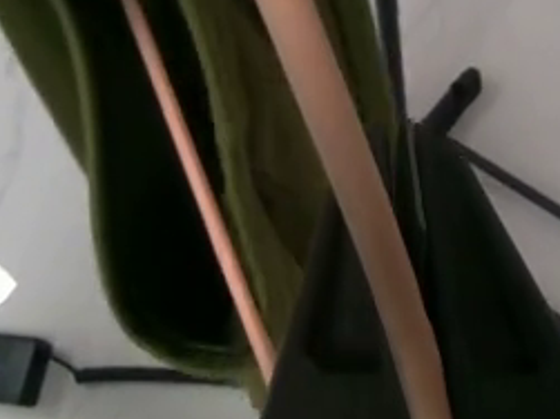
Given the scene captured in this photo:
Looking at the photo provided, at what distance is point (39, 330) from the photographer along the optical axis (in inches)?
45.39

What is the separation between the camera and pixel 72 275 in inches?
46.63

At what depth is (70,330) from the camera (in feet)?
3.76

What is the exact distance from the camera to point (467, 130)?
116.5 cm

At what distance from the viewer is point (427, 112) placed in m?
1.19

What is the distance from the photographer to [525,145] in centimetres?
113.8

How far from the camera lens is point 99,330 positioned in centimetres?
113.8

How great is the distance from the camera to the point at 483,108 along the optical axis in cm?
117.6

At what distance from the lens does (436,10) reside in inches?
49.81
